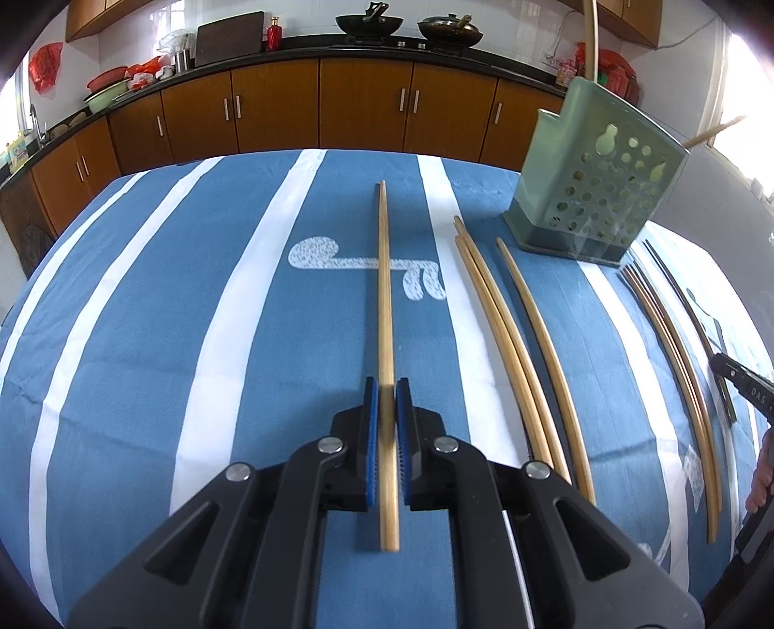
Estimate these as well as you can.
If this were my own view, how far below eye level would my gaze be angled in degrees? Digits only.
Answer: 51
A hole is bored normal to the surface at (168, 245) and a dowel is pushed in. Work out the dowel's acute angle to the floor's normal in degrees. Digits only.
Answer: 0
